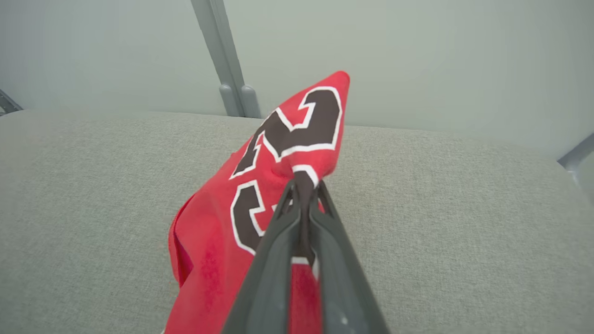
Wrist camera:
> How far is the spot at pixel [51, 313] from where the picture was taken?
roughly 8.2 inches
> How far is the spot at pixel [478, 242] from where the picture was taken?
roughly 9.3 inches
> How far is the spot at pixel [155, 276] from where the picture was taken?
roughly 8.8 inches
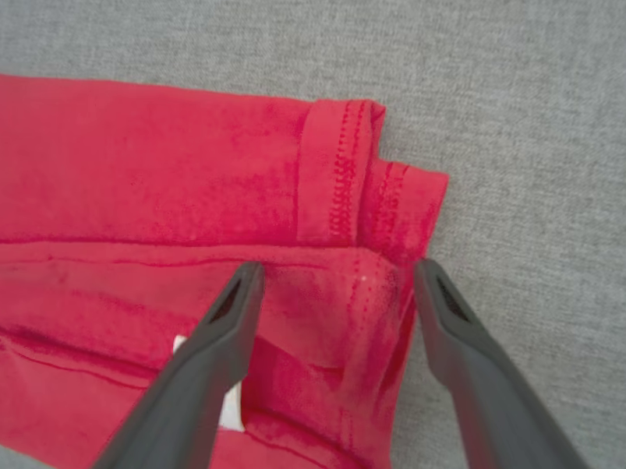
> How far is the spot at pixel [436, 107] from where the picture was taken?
roughly 4.9 inches
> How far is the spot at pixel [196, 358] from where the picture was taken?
roughly 3.0 inches
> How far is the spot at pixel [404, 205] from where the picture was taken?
roughly 4.5 inches
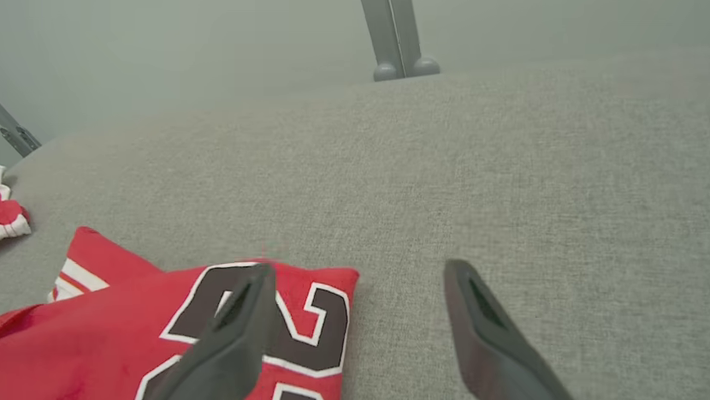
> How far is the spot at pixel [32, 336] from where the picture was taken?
roughly 7.6 inches
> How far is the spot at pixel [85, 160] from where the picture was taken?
roughly 17.6 inches
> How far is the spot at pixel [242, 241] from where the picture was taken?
roughly 10.6 inches
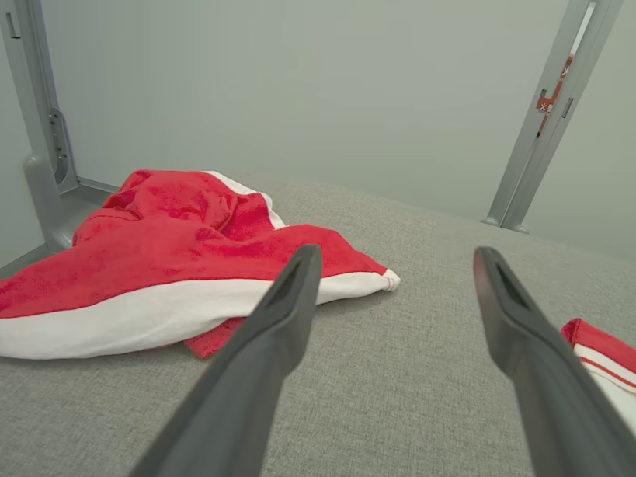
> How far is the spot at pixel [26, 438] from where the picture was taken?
roughly 8.5 inches
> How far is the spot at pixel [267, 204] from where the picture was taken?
roughly 15.4 inches
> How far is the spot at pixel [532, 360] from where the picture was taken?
roughly 2.6 inches
